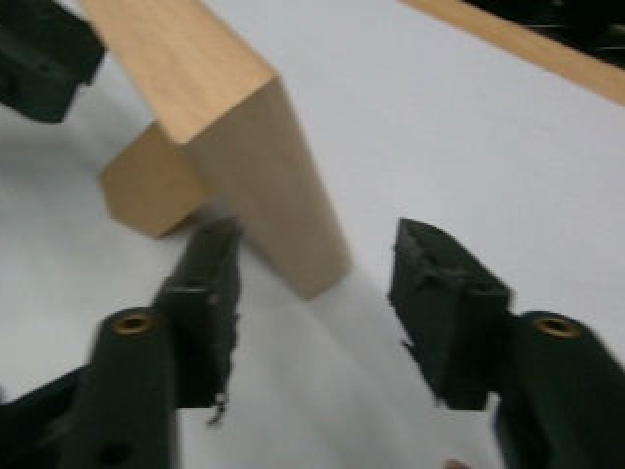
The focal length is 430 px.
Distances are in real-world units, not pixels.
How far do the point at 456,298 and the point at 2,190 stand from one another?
0.242m

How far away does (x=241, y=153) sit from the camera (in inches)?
4.01

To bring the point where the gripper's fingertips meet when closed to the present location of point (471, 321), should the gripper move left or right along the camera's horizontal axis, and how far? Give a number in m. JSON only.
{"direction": "right", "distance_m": 0.028}

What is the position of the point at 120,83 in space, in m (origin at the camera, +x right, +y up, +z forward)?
(-0.135, 0.106, 0.285)

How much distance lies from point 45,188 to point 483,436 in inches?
9.48

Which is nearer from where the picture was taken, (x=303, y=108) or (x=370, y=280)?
(x=370, y=280)

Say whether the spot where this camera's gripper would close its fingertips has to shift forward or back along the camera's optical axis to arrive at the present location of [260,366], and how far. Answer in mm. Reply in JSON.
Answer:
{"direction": "forward", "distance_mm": 62}

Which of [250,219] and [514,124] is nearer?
[250,219]

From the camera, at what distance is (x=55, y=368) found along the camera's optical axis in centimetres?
16.4

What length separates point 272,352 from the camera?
0.179 meters

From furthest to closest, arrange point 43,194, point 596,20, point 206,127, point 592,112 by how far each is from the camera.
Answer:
point 596,20, point 592,112, point 43,194, point 206,127

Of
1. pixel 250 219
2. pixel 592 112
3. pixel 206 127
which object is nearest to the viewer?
pixel 206 127

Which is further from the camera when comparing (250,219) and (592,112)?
(592,112)

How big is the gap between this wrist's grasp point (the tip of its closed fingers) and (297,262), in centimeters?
5.0

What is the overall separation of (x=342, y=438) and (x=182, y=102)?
0.133 m

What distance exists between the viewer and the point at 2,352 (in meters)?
0.165

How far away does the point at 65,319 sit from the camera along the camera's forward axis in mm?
177

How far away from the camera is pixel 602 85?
0.378 meters

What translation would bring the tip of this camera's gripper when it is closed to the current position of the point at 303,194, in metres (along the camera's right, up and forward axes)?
(-0.002, 0.019, 0.019)

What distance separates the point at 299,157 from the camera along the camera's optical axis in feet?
0.387

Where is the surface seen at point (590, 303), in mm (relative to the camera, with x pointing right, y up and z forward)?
(131, -33, 211)

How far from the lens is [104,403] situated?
50 millimetres

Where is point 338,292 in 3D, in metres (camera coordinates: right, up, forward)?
(0.012, -0.027, 0.200)

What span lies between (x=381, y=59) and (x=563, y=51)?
0.633 feet

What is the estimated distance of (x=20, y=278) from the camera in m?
0.186

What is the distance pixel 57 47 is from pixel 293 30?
9.09 inches

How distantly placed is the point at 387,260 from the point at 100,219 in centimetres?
14.8
